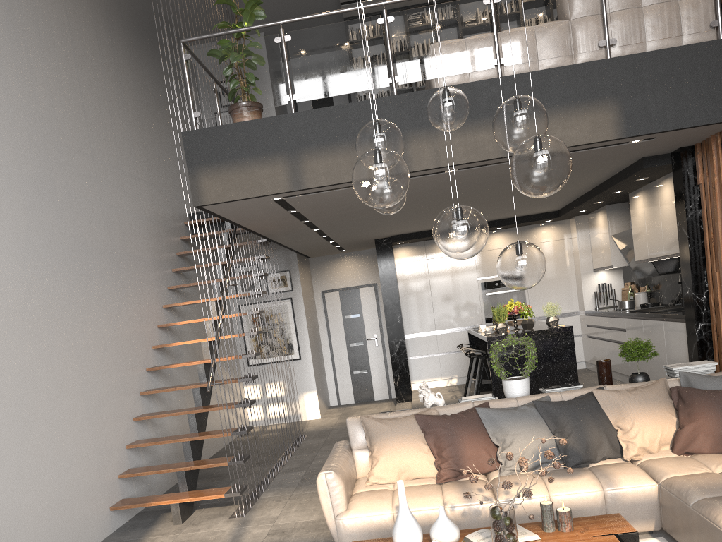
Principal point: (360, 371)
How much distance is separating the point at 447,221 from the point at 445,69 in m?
2.80

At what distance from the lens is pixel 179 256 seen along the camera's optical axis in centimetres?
789

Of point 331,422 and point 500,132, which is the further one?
point 331,422

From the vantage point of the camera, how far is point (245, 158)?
4995 mm

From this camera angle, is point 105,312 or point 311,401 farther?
point 311,401

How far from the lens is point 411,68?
489 cm

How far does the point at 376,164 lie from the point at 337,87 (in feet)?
9.70

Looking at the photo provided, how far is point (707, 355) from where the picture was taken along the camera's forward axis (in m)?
5.63

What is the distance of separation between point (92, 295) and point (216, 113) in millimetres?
1969

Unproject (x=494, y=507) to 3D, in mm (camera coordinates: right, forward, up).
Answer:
(616, 2844, -627)

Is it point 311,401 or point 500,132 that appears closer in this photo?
point 500,132

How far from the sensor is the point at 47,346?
481cm

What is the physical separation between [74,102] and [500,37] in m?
3.86

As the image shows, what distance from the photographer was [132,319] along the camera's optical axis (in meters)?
6.33

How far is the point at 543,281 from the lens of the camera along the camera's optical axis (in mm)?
9510

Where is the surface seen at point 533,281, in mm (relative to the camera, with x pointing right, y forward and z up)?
(833, 2983, 433)

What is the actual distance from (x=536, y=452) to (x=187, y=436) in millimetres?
3302

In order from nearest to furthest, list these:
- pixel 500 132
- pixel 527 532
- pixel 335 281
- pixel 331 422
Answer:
1. pixel 500 132
2. pixel 527 532
3. pixel 331 422
4. pixel 335 281

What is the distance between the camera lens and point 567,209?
331 inches

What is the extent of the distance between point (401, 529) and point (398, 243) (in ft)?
22.8

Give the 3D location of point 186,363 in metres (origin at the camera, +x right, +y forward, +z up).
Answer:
(-1.82, 6.45, 0.08)

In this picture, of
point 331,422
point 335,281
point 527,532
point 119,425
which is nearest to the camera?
point 527,532

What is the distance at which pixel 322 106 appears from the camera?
1051 centimetres
